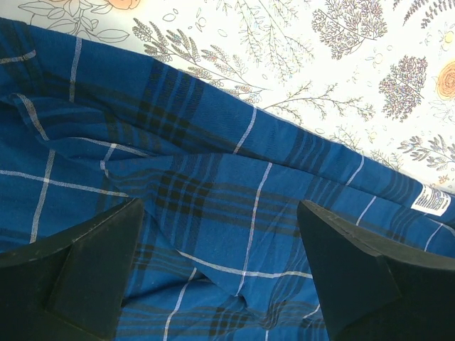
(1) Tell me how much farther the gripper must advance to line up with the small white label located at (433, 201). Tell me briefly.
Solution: About 9 cm.
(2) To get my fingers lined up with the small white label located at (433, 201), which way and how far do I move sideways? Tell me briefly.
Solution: From here, 24 cm to the right.
